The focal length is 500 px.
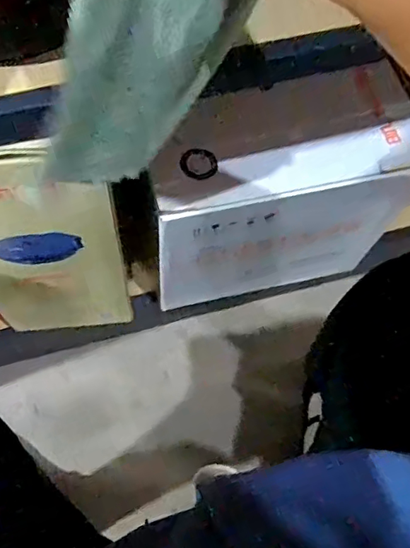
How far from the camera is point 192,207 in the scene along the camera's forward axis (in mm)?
552

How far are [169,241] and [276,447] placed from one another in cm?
48.4

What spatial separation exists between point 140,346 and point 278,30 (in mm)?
683

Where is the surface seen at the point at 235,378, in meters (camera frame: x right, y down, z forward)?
(0.056, 0.194, 0.932)

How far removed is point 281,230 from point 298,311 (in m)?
0.312

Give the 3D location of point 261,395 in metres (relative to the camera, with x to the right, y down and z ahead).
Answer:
(0.103, 0.223, 0.927)

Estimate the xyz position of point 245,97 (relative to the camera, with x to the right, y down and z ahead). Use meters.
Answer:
(0.044, -0.196, 0.564)

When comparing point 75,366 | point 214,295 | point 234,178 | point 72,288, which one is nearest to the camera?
point 234,178

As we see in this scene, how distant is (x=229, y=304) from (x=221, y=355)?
5.53 inches

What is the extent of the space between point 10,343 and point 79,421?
0.192 meters

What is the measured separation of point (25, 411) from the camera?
86.8 cm

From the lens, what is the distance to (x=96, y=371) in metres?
0.937

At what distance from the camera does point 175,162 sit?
0.574 meters

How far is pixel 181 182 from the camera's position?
22.28 inches

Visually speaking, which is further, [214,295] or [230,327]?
[230,327]

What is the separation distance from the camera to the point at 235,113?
0.572 m

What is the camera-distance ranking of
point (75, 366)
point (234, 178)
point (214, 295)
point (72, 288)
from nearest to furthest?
point (234, 178)
point (72, 288)
point (214, 295)
point (75, 366)

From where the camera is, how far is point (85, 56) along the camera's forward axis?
25.6cm

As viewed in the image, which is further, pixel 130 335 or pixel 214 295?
pixel 130 335

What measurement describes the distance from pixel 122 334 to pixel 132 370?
3.09 inches

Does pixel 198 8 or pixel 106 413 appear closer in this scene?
pixel 198 8

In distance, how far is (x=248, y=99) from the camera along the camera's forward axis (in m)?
0.567

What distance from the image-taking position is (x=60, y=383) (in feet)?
2.985
